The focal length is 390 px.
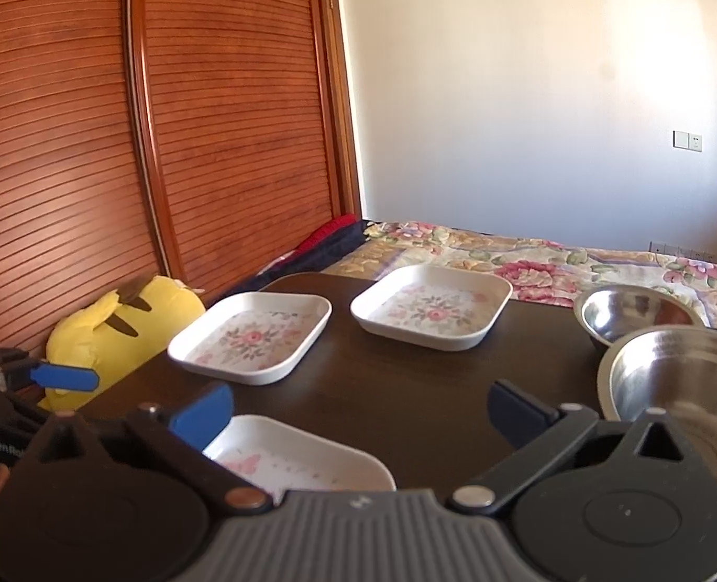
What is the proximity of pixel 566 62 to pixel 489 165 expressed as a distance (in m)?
0.747

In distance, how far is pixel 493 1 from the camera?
5.102 ft

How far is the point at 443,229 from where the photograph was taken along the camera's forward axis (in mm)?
1492

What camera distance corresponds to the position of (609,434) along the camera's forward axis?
70mm

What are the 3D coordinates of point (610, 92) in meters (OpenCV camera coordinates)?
(1.265, -1.001, 1.455)

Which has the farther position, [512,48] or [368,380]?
[512,48]

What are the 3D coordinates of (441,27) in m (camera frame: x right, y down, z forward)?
(0.461, -1.477, 1.772)

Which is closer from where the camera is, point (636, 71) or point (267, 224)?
point (267, 224)

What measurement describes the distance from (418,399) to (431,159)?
207.2 cm

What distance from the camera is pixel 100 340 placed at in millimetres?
624

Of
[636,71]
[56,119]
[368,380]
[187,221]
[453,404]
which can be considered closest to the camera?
[453,404]

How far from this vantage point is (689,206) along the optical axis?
141.8 cm

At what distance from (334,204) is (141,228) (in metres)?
0.747

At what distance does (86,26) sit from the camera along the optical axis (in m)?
0.549

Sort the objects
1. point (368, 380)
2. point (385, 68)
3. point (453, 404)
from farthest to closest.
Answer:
1. point (385, 68)
2. point (368, 380)
3. point (453, 404)

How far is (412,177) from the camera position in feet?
7.396

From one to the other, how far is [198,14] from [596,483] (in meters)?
1.137

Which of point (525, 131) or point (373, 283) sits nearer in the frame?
point (373, 283)

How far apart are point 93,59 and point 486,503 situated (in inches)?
39.08

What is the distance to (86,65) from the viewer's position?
0.589 meters

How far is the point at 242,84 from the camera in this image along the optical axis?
0.949 metres

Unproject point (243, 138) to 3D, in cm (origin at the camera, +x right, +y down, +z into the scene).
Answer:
(-32.4, -42.7, 99.8)

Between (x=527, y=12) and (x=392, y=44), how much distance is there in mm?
825
